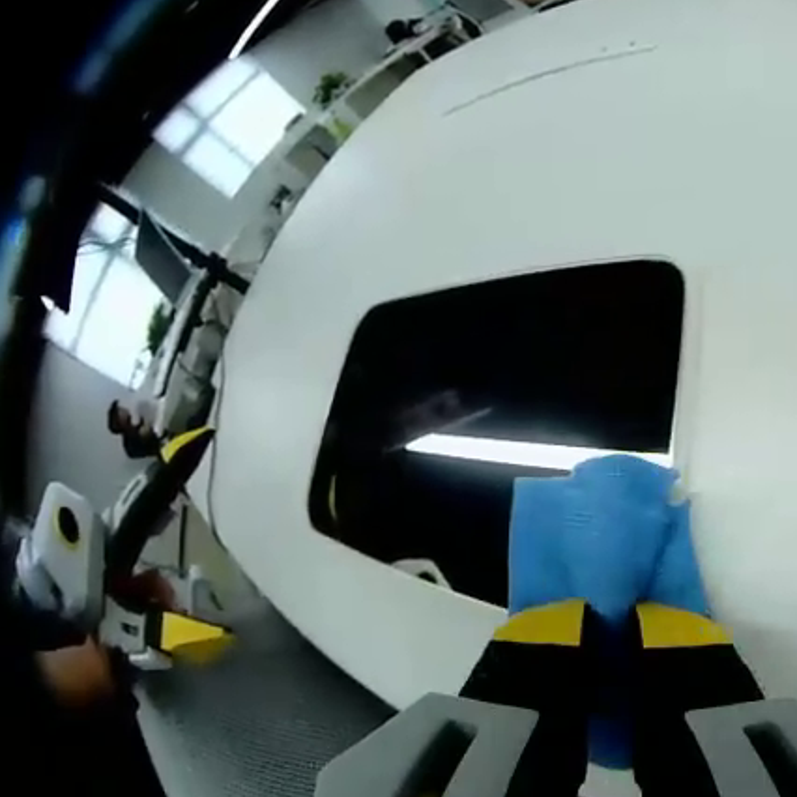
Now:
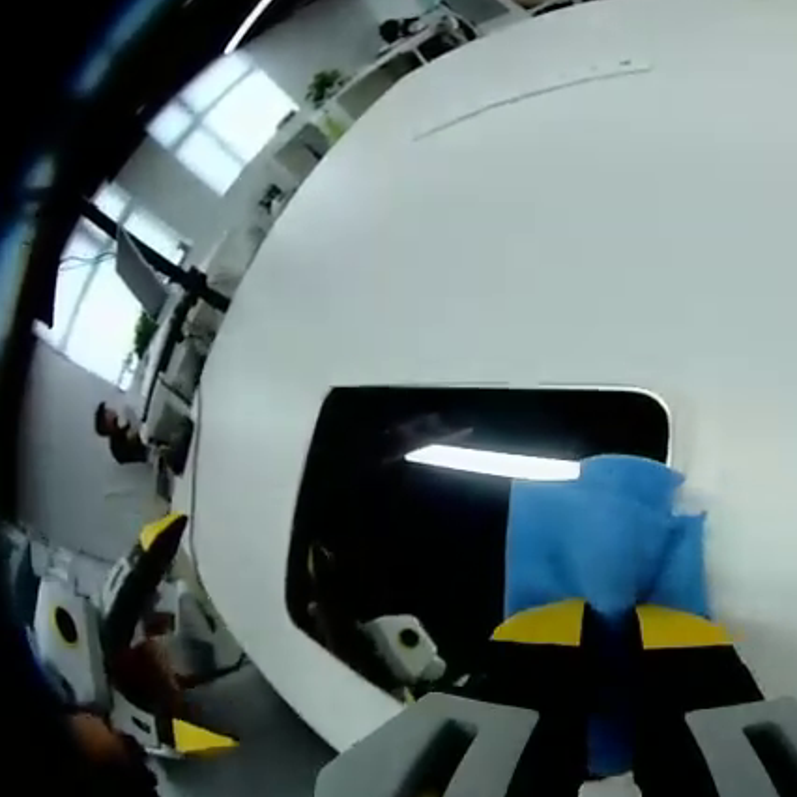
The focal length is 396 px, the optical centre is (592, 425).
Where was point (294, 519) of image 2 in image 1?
[321, 435]
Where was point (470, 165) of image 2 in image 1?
[490, 132]
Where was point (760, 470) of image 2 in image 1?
[761, 318]
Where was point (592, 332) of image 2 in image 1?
[609, 233]
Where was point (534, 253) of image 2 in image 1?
[555, 186]
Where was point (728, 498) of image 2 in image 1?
[736, 340]
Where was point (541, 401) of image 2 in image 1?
[568, 282]
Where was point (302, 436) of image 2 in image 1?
[332, 364]
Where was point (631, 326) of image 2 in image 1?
[642, 226]
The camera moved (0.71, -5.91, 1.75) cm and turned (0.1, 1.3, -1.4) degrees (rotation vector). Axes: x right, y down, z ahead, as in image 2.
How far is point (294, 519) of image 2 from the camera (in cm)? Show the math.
Match in image 1: (321, 435)
Lens distortion: too large to triangulate
Depth ≈ 20.1 cm
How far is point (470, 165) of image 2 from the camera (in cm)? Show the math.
Match in image 1: (490, 132)
Lens distortion: too large to triangulate
Depth ≈ 26.9 cm
